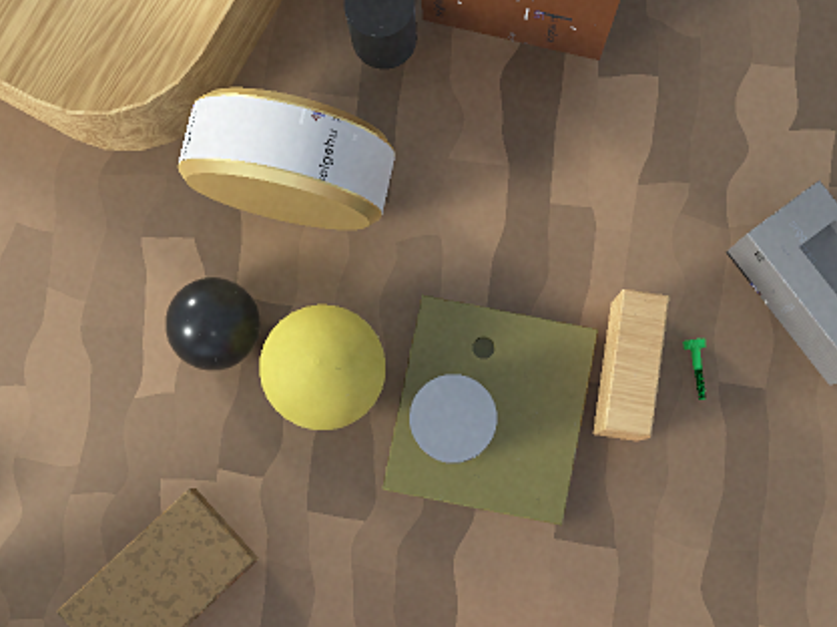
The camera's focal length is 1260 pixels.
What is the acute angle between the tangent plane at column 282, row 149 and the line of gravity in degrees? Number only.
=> 84
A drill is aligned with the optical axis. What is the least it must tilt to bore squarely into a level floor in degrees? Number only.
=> 8
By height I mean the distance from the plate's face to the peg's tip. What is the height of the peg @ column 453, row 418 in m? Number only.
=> 0.03
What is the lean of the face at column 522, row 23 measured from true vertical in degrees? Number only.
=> 0
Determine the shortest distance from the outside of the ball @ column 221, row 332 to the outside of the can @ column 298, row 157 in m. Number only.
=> 0.03
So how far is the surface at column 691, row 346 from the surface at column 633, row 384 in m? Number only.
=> 0.05
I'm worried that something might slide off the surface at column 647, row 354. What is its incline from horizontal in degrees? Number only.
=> 0
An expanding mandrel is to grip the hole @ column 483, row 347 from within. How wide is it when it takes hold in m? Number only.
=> 0.01
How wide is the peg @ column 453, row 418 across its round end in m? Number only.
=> 0.04
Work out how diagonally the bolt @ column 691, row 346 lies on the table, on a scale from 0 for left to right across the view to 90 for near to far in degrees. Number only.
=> 83
